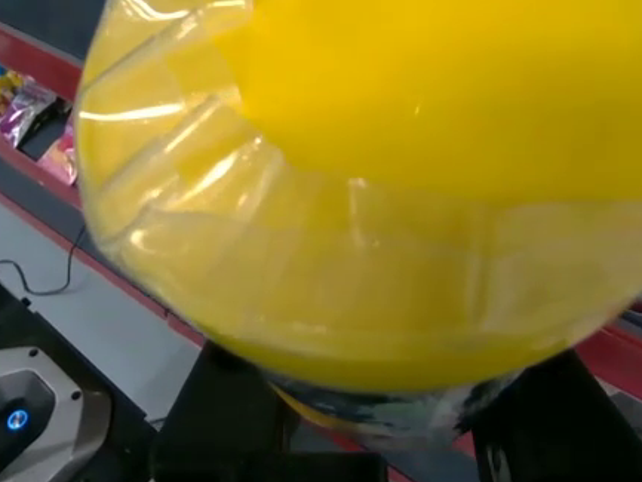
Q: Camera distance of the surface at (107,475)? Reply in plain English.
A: The surface at (107,475) sits about 37.0 centimetres away.
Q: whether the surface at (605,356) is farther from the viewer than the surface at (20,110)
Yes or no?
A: no
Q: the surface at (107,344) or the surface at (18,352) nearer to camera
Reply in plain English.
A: The surface at (18,352) is closest.
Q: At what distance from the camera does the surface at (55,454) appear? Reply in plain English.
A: Around 36.5 centimetres.
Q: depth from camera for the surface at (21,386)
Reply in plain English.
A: Its depth is about 40.2 centimetres.
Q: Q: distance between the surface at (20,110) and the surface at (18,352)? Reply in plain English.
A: 80.5 centimetres or so.
